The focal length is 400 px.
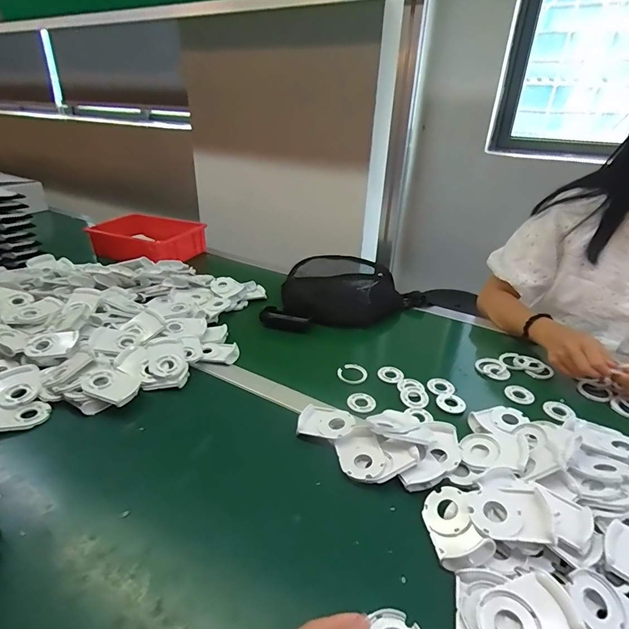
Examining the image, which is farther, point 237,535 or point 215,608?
point 237,535

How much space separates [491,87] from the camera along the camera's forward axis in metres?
1.34

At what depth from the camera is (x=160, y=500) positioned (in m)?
0.48

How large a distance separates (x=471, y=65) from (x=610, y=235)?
83.5 cm

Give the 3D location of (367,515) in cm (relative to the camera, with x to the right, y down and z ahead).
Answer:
(6.2, 23.8, 47.2)

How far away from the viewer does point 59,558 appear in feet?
1.34

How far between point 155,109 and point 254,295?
2109 millimetres

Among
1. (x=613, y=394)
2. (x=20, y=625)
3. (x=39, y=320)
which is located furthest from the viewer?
(x=39, y=320)

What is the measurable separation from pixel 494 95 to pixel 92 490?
5.127ft

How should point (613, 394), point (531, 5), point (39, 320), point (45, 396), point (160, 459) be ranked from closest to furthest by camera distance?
point (160, 459) < point (45, 396) < point (613, 394) < point (39, 320) < point (531, 5)

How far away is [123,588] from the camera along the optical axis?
390 mm

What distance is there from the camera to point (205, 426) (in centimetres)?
57.7

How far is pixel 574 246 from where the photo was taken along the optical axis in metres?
0.82

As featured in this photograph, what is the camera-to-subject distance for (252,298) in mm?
970

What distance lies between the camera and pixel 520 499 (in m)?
0.44

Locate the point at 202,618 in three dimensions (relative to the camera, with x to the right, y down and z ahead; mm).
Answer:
(-105, 283, 371)

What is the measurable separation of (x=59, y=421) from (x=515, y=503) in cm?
61.2

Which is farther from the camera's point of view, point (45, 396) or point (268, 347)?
point (268, 347)

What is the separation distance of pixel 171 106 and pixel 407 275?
71.54 inches

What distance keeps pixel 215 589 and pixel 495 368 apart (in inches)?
22.79

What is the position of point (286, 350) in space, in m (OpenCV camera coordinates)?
(-0.058, 0.075, 0.826)

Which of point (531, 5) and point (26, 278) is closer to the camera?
point (26, 278)

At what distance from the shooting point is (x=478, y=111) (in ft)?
4.60
